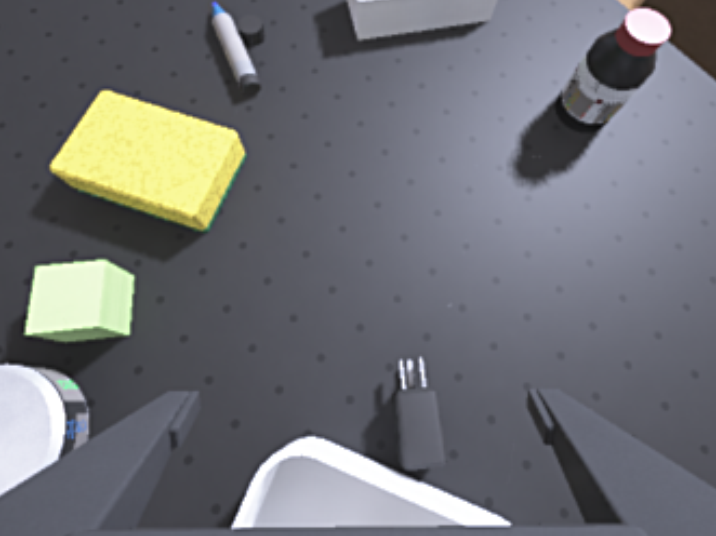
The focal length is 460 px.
Quick one: depth of the marker seen at x=236, y=52, in inches? 14.6 inches
Estimate how far from the lens the cube seen at x=81, y=301 is. (in inches) 11.6 inches
does the charger seen at x=418, y=422 exceed 20 inches in distance from the camera
Answer yes or no. no
Depth reading at the sponge seen at x=152, y=161, in inches? 12.7 inches
